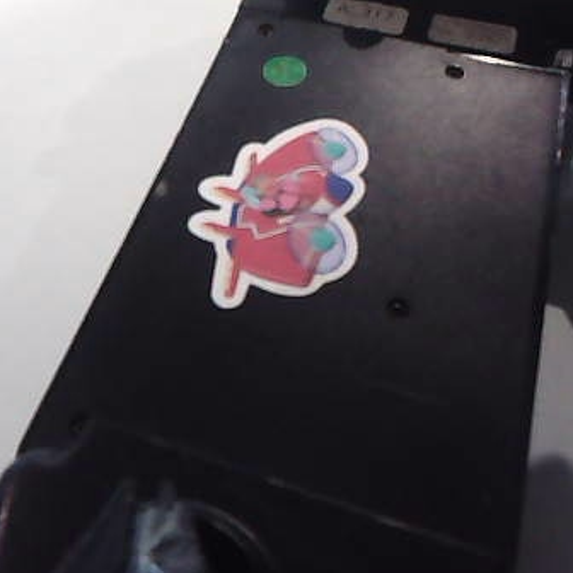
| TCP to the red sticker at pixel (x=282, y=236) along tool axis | 6 cm |
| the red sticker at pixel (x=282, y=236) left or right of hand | right |
